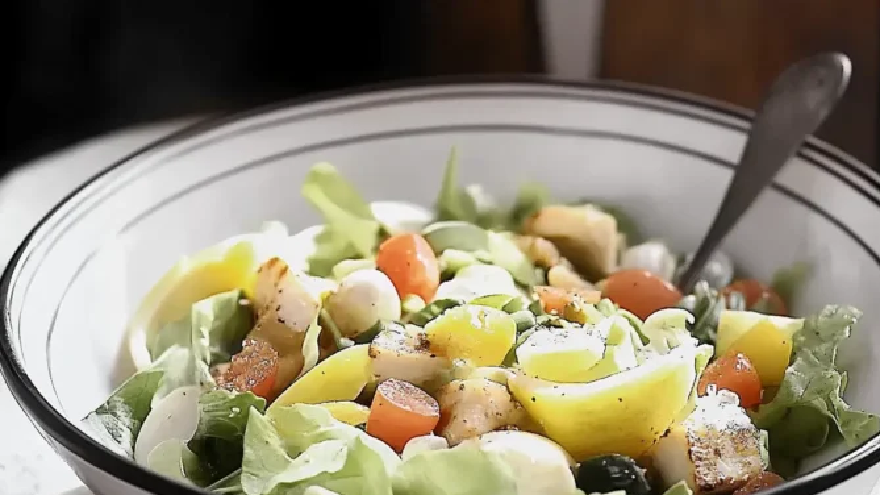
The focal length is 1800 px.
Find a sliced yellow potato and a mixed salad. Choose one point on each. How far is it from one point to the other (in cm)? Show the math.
Sliced yellow potato: at (611, 406), depth ≈ 44.4 cm
Mixed salad: at (474, 370), depth ≈ 47.3 cm
Difference in the image plane ≈ 3.5 cm
Depth difference = 47.3 - 44.4 = 2.9 cm
Straight-line distance = √(difference in the image plane² + depth difference²) = √(3.5² + 2.9²) = 4.5 cm
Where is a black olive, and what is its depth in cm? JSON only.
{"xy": [612, 475], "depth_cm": 43.4}
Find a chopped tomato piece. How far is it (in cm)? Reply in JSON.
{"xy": [641, 291], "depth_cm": 54.0}
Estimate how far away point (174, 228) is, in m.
0.564
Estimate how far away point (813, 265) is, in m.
0.549
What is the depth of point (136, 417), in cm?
49.1
